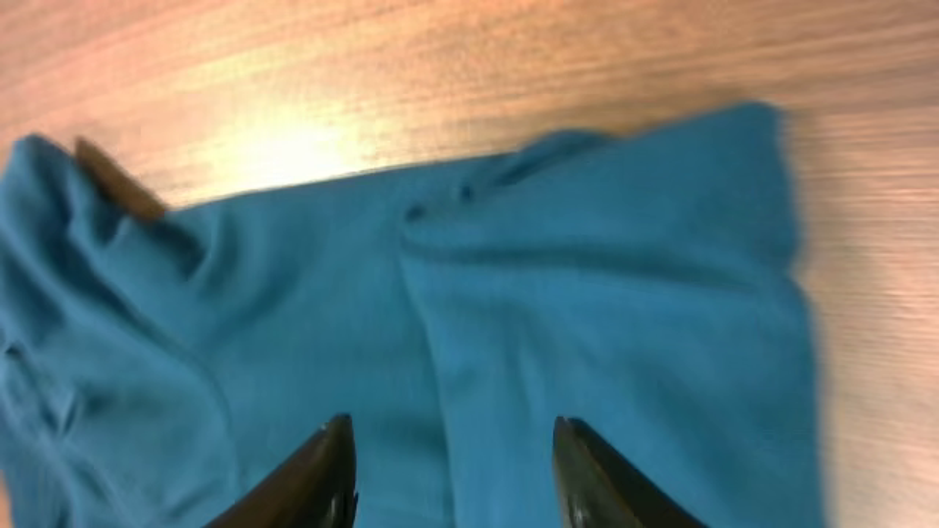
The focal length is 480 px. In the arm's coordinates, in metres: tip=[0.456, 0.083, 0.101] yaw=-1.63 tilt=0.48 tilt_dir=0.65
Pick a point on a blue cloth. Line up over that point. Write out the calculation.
Blue cloth: pixel (455, 299)
Spot straight below the gripper: (550, 331)
Offset right in the image ≈ -0.041 m
Offset up in the image ≈ 0.012 m
Image right, in the arm's axes = (cos(yaw), sin(yaw)) = (cos(-1.63), sin(-1.63)) = (-0.059, -0.998)
Image up, in the arm's axes = (-sin(yaw), cos(yaw)) = (0.998, -0.059)
Move = offset right · image right + offset up · image up = -0.041 · (-0.059, -0.998) + 0.012 · (0.998, -0.059) = (0.014, 0.040) m
Goal = tip + move = (0.456, 0.083) + (0.014, 0.040) = (0.470, 0.123) m
Distance to move = √(0.014² + 0.040²) = 0.042 m
Already lined up (within 0.02 m)? 0.042 ≥ 0.02, so no
